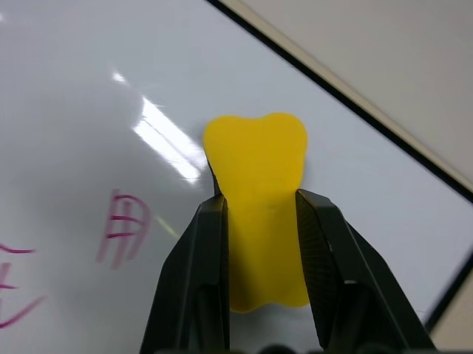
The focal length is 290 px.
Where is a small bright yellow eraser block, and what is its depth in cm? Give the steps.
Pixel: (255, 155)
Edge pixels: (254, 118), (264, 304)
Size in pixels = √((264 − 254)² + (304 − 118)²) = 186 px
Actual size ≈ 6.4 cm
Distance = focal length × actual size / size in pixels = 290 × 6.4 / 186 = 10.0 cm
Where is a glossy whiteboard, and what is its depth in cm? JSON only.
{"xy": [87, 250], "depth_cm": 11.6}
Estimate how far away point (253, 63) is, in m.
0.132
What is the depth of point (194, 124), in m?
0.127
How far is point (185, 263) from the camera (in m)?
0.066
